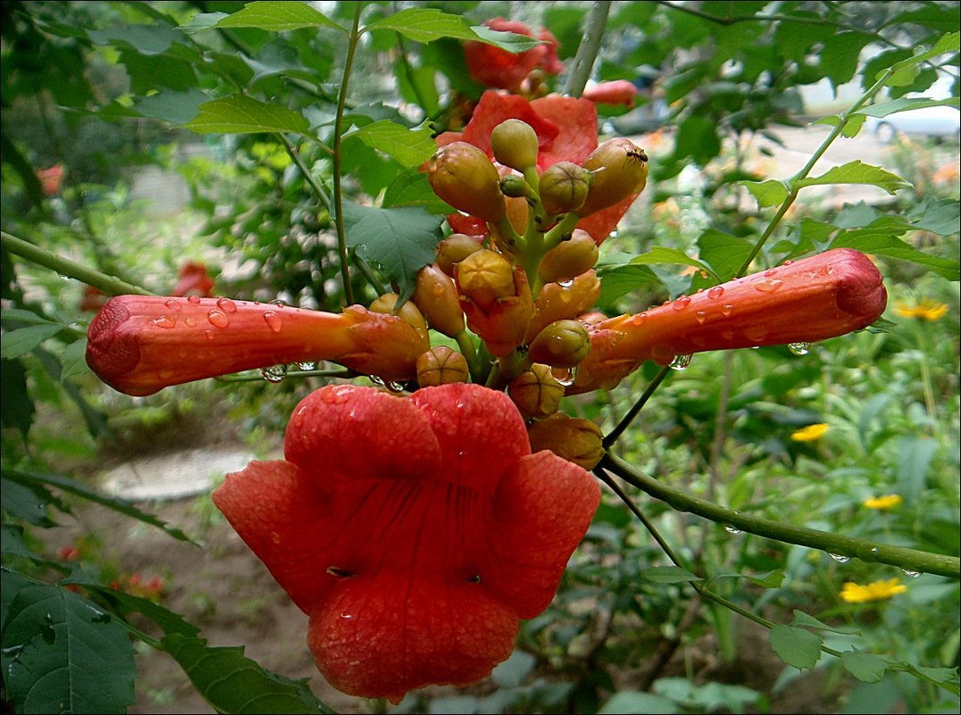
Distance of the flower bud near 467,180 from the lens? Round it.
17 centimetres.

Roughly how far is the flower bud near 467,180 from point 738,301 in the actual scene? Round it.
4 centimetres.

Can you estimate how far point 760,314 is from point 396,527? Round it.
6 centimetres.

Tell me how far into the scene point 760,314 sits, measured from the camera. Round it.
17 centimetres.

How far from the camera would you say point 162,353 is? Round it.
16 centimetres.

